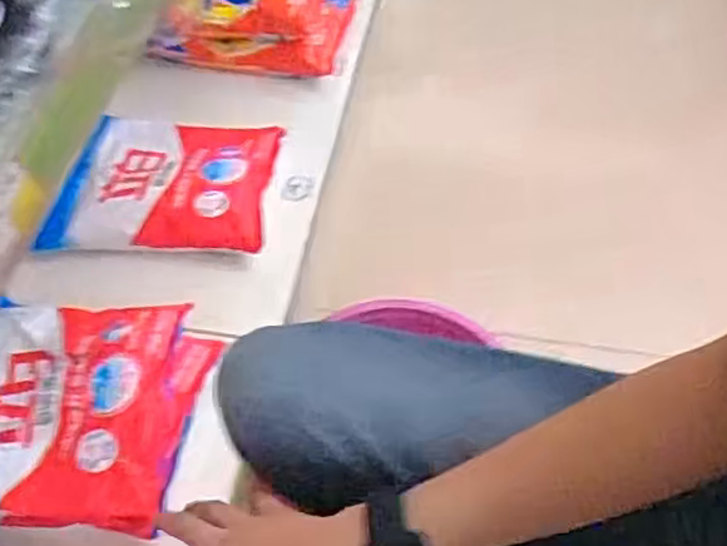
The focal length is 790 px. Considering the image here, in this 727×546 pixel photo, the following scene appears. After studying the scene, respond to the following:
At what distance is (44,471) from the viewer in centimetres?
78.3

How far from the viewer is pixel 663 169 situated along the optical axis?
6.622 ft

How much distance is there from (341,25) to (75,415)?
0.841 meters

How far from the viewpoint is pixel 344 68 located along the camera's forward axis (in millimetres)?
1263

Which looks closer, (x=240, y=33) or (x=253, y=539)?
(x=253, y=539)

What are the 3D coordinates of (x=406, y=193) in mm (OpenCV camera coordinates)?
(87, -160, 1571)

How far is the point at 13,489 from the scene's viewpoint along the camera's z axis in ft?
2.564

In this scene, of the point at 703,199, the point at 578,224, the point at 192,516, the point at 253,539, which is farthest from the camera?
the point at 703,199

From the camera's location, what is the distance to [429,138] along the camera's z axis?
65.77 inches

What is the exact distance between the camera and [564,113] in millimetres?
1908

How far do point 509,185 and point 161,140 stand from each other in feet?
2.891

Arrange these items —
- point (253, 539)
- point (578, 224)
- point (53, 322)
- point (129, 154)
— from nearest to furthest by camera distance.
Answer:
1. point (253, 539)
2. point (53, 322)
3. point (129, 154)
4. point (578, 224)

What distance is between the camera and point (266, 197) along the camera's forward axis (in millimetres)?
1104

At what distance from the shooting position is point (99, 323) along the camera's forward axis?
34.74 inches

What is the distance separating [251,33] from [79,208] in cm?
36.6

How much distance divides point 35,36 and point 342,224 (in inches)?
40.20

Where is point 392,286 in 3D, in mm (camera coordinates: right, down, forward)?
(59, 25, 1575)

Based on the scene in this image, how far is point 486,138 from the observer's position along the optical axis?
178.4cm

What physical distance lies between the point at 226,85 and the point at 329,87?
0.549 ft

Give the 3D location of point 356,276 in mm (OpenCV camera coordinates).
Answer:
(-13, 5, 1511)

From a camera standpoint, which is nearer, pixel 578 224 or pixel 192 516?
pixel 192 516

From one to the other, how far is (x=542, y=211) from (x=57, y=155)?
4.584ft

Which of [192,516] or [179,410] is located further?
[179,410]
